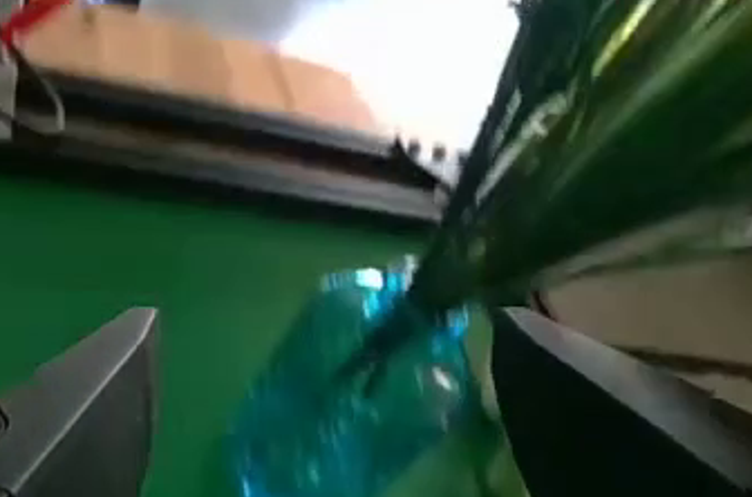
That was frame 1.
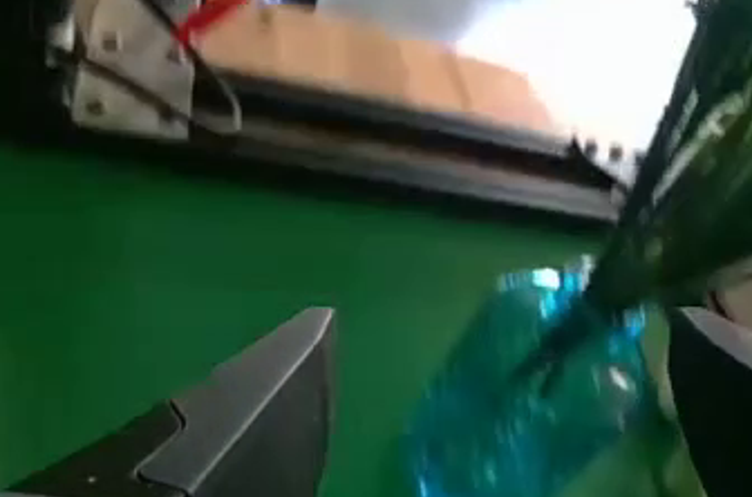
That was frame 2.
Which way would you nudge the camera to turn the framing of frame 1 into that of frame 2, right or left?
left

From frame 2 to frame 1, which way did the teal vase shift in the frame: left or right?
left

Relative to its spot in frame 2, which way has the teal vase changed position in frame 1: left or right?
left

